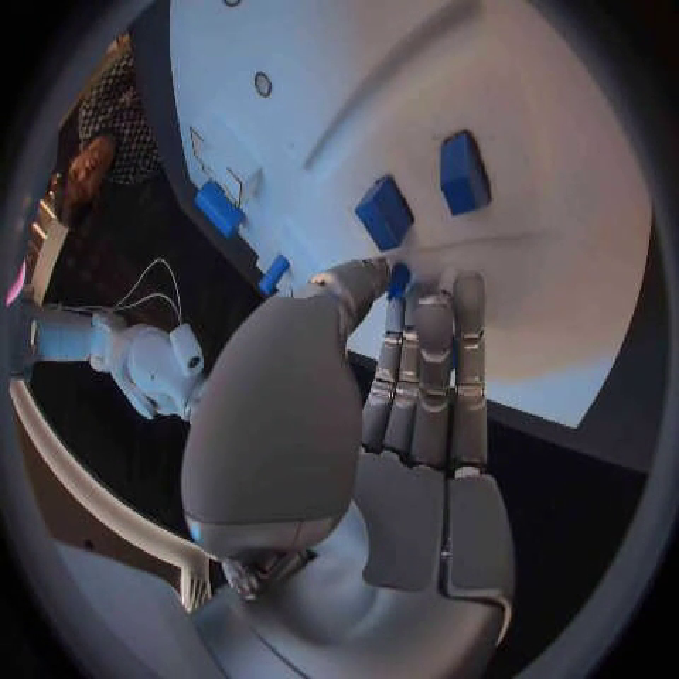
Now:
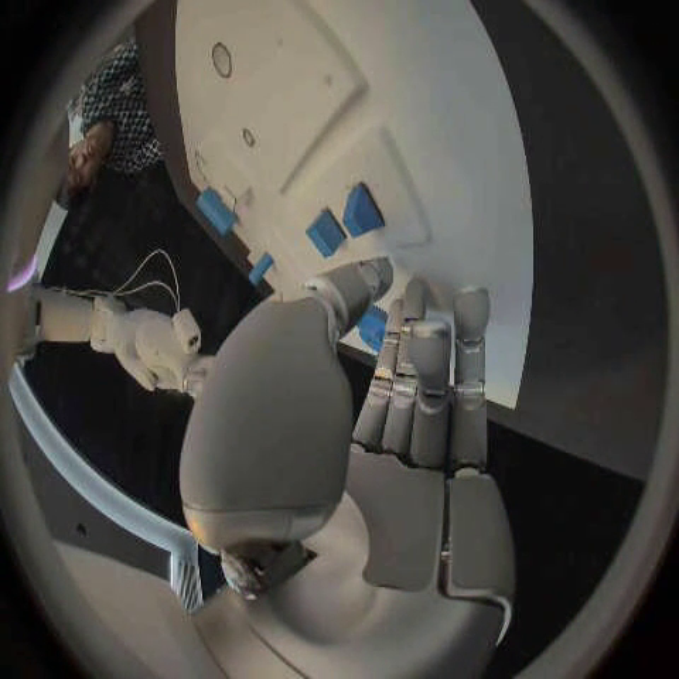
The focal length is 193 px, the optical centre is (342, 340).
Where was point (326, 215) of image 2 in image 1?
[386, 187]
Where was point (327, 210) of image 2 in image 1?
[388, 179]
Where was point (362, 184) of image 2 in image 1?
[466, 132]
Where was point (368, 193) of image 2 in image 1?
[474, 146]
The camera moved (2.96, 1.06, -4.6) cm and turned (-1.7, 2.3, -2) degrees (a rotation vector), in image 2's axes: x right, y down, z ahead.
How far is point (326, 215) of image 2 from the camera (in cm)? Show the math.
Match in image 1: (386, 187)
Lens distortion: too large to triangulate
Depth ≈ 11.7 cm
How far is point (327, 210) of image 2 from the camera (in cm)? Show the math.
Match in image 1: (388, 179)
Lens distortion: too large to triangulate
Depth ≈ 11.8 cm
